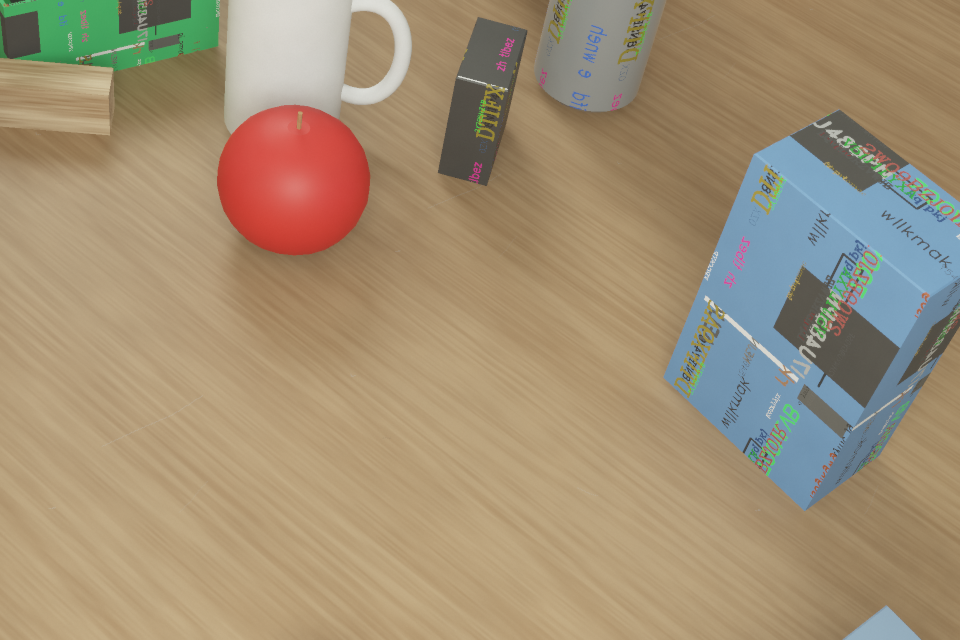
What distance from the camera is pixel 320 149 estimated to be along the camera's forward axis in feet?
2.48

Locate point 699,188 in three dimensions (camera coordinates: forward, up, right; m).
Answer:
(0.898, 0.081, 0.136)

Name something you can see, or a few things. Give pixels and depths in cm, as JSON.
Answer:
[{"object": "box", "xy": [822, 306], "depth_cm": 67.4}]

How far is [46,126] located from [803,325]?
0.44 metres

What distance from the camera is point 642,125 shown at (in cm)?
92.9

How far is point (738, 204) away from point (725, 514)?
160mm

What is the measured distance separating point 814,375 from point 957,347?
0.611 feet

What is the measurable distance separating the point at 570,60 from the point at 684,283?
0.534 ft

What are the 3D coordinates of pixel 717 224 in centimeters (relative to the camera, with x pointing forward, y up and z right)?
(87.9, 5.8, 14.4)

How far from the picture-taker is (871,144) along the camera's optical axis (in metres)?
0.69

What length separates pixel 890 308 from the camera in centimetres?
64.3

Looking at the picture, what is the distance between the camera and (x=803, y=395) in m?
0.71

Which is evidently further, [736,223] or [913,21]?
[913,21]

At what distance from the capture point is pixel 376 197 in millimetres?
846

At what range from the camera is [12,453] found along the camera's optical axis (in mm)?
692

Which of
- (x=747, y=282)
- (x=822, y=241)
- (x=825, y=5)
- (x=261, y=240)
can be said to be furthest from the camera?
(x=825, y=5)

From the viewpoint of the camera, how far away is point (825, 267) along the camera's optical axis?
663mm

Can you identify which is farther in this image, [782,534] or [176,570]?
[782,534]
